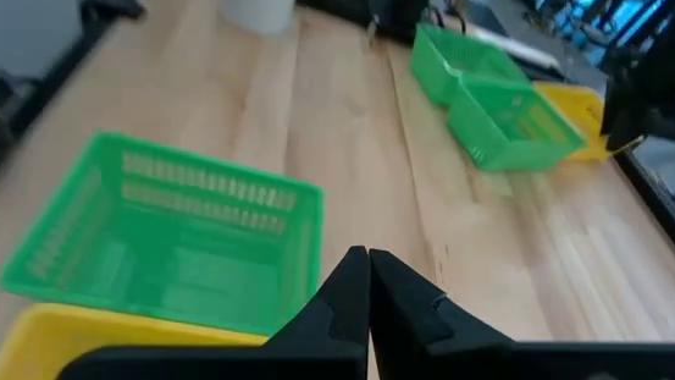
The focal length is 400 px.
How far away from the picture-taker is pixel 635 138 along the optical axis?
467mm

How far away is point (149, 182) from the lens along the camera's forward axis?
27.6 cm

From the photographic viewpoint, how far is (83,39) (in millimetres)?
384

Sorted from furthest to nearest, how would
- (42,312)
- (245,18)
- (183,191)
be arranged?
(245,18) → (183,191) → (42,312)

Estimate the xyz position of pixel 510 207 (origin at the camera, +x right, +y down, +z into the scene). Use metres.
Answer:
(0.197, 0.020, 0.449)

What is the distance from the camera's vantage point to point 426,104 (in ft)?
1.756

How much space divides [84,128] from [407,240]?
286 mm

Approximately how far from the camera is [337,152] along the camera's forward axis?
15.95 inches

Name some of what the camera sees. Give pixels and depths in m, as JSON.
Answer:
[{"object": "green basket", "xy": [165, 233], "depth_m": 0.279}]

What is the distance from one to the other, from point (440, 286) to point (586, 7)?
16.732ft

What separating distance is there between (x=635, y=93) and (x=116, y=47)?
57.7cm

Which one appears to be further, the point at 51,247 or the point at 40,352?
the point at 51,247

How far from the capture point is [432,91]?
0.534 meters

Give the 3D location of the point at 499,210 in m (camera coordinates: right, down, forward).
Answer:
(0.179, 0.023, 0.437)

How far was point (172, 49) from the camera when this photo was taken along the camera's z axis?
0.423 metres

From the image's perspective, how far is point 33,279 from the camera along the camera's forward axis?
0.193m

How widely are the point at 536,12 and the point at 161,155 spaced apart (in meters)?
5.241

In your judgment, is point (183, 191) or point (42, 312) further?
point (183, 191)
